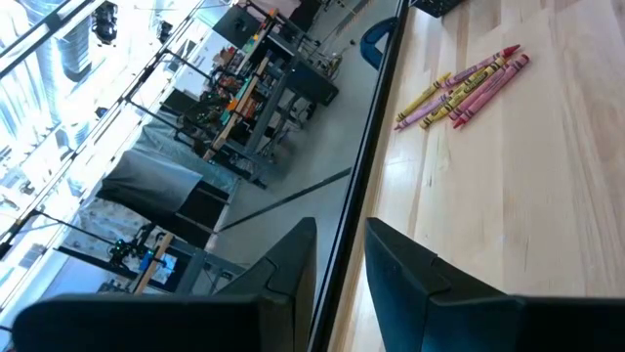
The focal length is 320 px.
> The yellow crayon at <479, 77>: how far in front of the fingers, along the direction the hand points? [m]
0.27 m
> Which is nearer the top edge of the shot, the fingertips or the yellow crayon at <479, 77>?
the yellow crayon at <479, 77>
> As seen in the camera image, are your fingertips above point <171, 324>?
yes
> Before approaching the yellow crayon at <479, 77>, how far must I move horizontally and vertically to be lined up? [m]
right by 0.17 m, then up by 0.04 m
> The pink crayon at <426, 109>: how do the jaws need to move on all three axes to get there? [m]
right by 0.13 m, then up by 0.00 m, then forward by 0.32 m
